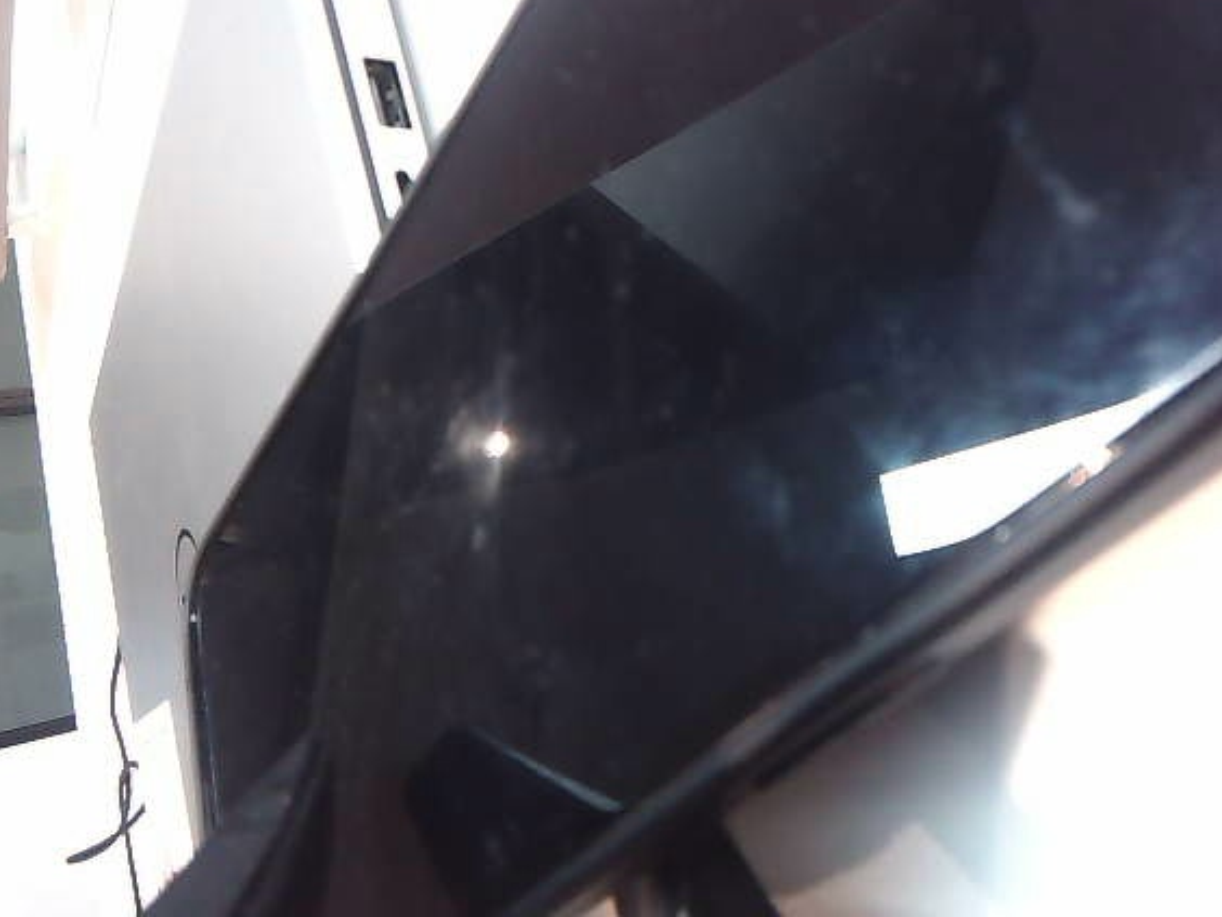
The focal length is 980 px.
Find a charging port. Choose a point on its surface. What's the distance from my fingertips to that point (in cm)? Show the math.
Where the fingertips would meet: at (492, 777), depth ≈ 9.6 cm
Charging port: at (386, 92), depth ≈ 16.8 cm
Forward = object depth - fingertip depth = 16.8 - 9.6 = 7.2 cm
Right of the fingertips ≈ -2.5 cm
Down from the fingertips ≈ -8.9 cm
Distance = √(forward² + right² + down²) = √(7.2² + (-2.5)² + (-8.9)²) = 11.7 cm
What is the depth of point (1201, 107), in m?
0.060
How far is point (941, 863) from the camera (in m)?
0.092
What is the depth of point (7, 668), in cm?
211.9
